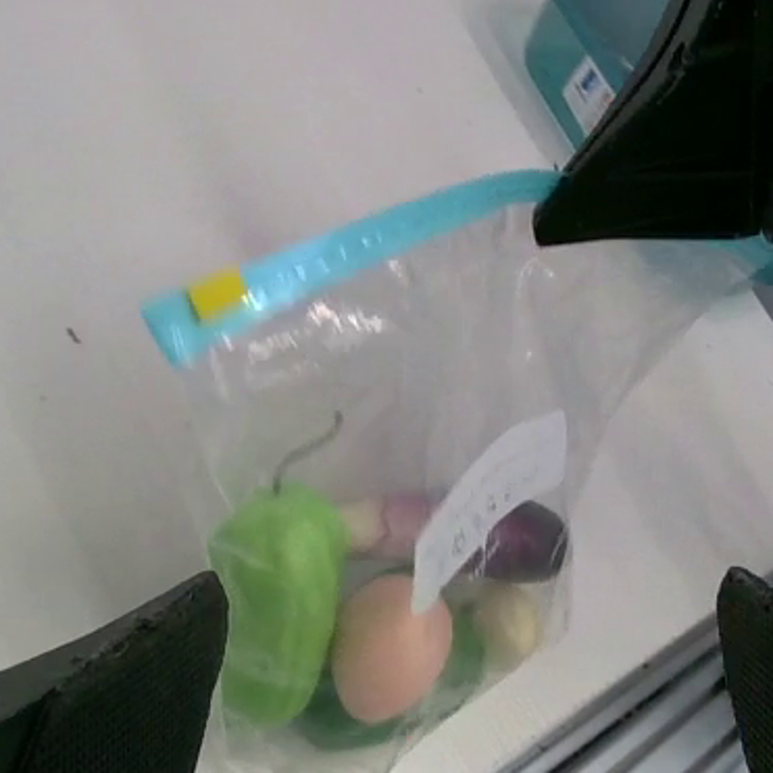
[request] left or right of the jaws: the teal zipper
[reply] Left
